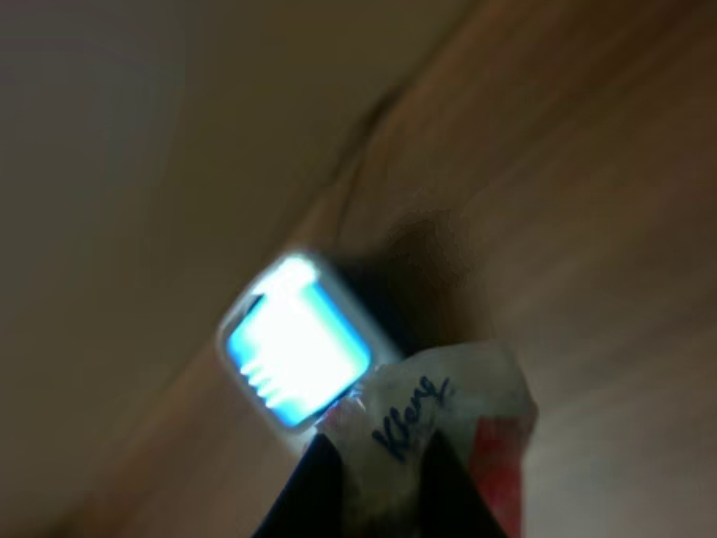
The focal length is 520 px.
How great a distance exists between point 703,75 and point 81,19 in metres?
0.293

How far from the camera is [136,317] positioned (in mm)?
471

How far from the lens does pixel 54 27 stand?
24.2 centimetres

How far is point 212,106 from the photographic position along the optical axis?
1.037 ft

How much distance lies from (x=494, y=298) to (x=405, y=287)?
0.070m

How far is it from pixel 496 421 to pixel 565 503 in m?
0.214

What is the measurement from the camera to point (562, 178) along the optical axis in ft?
0.914

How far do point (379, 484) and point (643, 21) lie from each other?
27.2cm

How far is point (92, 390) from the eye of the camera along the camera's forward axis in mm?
544

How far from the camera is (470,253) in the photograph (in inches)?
12.56

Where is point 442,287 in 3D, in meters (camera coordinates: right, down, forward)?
(0.055, 0.012, 0.333)

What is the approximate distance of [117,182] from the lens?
0.334m

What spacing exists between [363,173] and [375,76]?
0.071 metres

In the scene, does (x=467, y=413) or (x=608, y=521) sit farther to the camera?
(x=608, y=521)

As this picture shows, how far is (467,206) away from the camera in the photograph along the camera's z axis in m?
0.322

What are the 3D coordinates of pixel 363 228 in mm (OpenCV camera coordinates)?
(4, -30, 386)

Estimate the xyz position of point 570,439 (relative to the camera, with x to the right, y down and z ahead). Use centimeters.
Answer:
(11.4, 9.1, 26.9)

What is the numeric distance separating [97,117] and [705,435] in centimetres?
34.9

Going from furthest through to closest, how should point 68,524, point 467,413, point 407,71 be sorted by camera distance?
1. point 68,524
2. point 407,71
3. point 467,413

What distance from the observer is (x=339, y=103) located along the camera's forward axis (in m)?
0.356

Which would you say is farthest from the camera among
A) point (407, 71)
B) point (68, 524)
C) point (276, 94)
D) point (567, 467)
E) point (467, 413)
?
point (68, 524)

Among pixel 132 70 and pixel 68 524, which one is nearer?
pixel 132 70

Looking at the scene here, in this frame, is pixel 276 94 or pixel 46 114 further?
pixel 276 94
